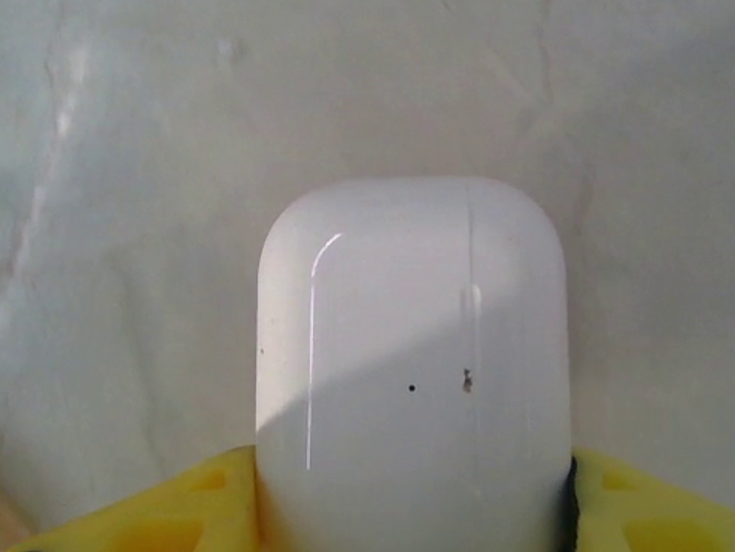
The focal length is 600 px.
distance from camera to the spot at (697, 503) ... 71 millimeters
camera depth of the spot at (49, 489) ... 105 millimeters
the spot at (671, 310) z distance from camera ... 114 millimeters
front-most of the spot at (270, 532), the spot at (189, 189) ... the spot at (270, 532)
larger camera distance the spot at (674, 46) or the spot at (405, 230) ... the spot at (674, 46)
